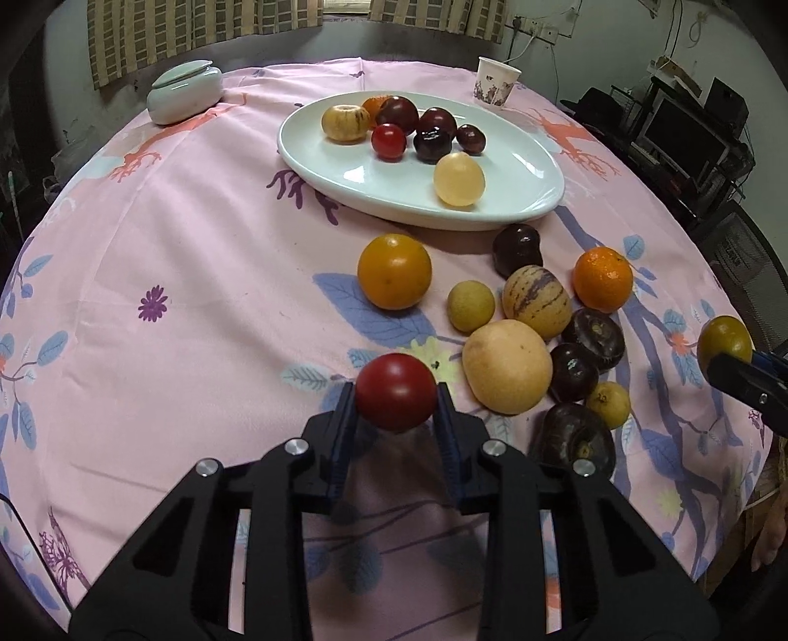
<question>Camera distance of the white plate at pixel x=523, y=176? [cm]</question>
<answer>About 25.0cm</answer>
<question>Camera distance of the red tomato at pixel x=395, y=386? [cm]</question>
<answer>About 10.4cm</answer>
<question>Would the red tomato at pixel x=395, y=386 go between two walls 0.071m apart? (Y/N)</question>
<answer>Y</answer>
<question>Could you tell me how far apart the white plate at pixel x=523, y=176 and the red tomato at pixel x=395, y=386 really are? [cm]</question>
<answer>About 24.7cm</answer>
